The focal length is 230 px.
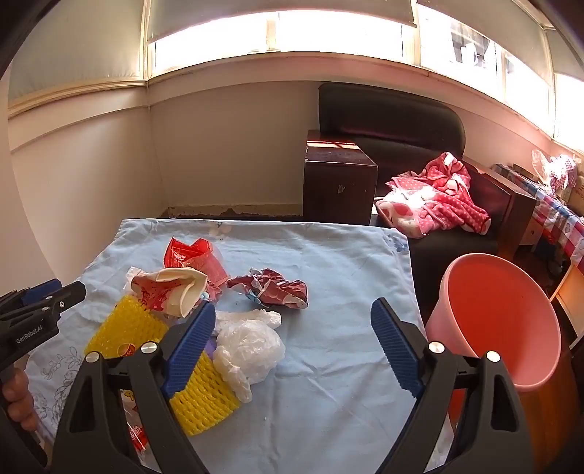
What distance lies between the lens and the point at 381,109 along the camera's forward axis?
867 mm

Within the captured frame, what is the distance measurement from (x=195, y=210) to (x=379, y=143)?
47.28 inches

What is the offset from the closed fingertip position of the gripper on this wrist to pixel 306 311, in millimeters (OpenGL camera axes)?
(14, -44, -119)

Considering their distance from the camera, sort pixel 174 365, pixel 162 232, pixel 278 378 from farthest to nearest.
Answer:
pixel 162 232 → pixel 278 378 → pixel 174 365

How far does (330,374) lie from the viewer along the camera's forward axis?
0.18 m

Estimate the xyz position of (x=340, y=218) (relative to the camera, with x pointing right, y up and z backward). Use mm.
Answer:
(126, 58, -580)

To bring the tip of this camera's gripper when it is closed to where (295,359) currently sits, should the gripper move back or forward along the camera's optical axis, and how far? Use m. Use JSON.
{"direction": "forward", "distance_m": 0.069}

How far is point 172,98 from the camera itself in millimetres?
980

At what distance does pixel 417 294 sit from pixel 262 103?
1.13 metres

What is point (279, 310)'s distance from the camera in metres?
0.25

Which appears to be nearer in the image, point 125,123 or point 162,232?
point 162,232

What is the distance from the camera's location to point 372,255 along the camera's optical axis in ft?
1.02

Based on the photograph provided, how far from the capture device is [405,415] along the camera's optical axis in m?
0.13

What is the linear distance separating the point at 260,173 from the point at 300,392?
1.24 metres

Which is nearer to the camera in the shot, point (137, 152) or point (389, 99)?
point (389, 99)

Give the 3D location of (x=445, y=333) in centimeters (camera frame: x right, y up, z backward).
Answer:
(15.9, -9.7, -18.0)

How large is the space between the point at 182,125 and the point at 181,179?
360 millimetres

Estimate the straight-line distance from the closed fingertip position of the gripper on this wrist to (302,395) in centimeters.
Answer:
10.7

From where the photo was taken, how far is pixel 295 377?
18.0 centimetres

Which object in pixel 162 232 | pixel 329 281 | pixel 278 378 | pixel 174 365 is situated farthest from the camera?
pixel 162 232

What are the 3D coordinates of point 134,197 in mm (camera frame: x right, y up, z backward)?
(-915, 253, -1056)

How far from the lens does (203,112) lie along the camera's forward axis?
41.05 inches

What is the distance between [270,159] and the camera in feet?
4.00

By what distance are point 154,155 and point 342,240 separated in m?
1.39

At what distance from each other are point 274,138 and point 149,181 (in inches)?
32.23

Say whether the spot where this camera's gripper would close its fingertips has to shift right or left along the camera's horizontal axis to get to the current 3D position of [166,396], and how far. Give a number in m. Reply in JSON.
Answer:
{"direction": "left", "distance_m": 0.041}

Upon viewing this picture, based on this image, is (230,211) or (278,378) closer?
(278,378)
